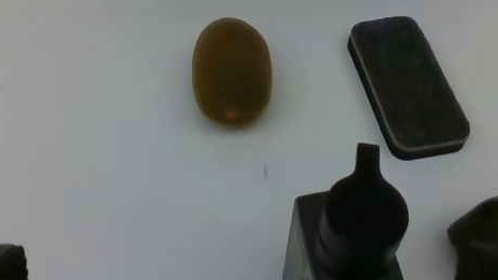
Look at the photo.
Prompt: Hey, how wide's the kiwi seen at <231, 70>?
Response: A grasp on the kiwi seen at <231, 70> requires a jaw opening of about 5.3 cm.

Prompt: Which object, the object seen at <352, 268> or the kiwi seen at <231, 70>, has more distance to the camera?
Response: Comparing the object seen at <352, 268> with the kiwi seen at <231, 70>, the object at greater depth is the kiwi.

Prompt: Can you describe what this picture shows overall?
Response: Several objects sit on a plain, pale surface seen from above. There is a brown oval item, a dark rounded rectangular item, and a dark round shape with a short neck in front of a grey block. Parts of other dark shapes show at the left and right edges.

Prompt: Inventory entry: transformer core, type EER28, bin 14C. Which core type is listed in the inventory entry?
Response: The core type listed is EER28.

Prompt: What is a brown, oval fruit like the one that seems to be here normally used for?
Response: Eating

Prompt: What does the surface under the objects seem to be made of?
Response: It looks like a smooth, pale laminate or painted board, though the exact material isn't certain.

